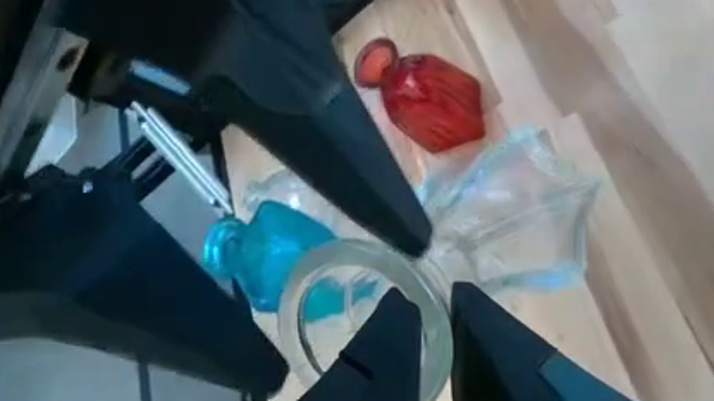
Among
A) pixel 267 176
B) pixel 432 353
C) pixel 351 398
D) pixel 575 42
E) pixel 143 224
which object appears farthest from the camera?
pixel 267 176

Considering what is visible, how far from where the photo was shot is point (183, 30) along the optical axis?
0.325 ft

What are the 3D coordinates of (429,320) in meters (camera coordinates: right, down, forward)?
(0.012, 0.020, 0.091)

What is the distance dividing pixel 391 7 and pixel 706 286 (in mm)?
366

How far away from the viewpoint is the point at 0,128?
0.120m

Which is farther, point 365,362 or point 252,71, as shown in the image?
point 252,71

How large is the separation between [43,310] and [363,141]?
79 millimetres

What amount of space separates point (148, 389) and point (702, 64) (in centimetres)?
226.6

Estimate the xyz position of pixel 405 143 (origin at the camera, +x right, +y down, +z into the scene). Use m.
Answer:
(0.043, -0.049, 0.487)

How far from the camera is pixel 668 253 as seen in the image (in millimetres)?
332

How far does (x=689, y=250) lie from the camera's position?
325mm

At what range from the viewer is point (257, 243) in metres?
0.417

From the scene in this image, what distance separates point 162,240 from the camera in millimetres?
153

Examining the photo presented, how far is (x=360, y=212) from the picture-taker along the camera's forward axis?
0.351 ft

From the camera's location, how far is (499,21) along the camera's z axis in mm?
452

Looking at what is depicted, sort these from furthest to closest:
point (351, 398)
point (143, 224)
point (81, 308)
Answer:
point (143, 224)
point (81, 308)
point (351, 398)

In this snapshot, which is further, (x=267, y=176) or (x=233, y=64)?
(x=267, y=176)

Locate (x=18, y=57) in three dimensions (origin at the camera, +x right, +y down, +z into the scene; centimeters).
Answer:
(-6.6, -2.8, 11.1)

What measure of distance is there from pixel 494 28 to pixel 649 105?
147 mm

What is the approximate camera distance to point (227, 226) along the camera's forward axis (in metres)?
0.417

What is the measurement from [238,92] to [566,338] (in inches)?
12.75

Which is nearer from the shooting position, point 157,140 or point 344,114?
point 344,114
